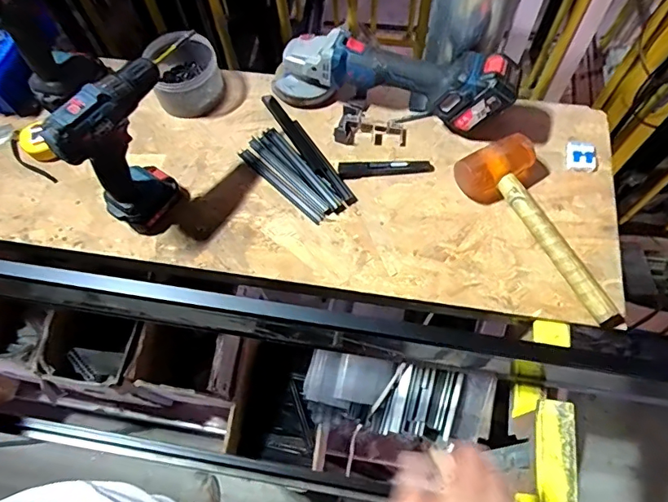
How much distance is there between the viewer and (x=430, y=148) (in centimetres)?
76.3

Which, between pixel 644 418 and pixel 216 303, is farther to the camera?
pixel 644 418

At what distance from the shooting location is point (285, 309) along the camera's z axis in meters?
0.634

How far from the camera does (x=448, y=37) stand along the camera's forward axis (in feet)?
2.417

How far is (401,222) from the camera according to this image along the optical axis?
0.712m

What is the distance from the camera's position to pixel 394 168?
29.18 inches

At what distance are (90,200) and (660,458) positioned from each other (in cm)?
164.5

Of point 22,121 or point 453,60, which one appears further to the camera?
point 22,121

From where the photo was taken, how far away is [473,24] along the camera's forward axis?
0.708 metres

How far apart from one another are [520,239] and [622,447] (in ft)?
3.647

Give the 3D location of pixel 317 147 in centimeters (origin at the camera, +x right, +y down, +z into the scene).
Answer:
(-2.7, -16.8, 77.8)

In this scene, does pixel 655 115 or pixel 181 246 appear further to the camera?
pixel 655 115

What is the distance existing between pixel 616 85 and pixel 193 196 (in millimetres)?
904

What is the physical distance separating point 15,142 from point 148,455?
93.8 cm

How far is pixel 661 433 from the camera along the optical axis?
143.2cm

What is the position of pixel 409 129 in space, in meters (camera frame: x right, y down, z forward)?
(0.122, -0.196, 0.779)

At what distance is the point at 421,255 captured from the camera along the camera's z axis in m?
0.687

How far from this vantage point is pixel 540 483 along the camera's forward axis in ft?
1.879

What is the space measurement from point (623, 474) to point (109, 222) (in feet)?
4.966

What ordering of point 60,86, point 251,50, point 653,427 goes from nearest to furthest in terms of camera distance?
point 60,86 → point 653,427 → point 251,50

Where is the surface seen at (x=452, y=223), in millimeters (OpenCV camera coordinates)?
(174, -40, 707)

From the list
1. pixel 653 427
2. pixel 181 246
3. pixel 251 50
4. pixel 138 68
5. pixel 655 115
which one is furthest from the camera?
pixel 251 50

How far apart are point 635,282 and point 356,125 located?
3.484 feet
